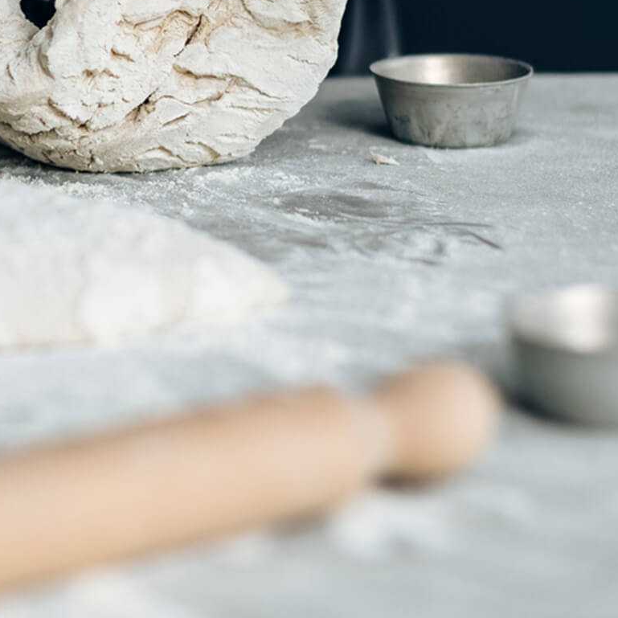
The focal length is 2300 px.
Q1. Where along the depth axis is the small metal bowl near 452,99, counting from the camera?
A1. 1.075 m

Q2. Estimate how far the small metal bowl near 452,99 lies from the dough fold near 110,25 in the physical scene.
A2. 0.172 m

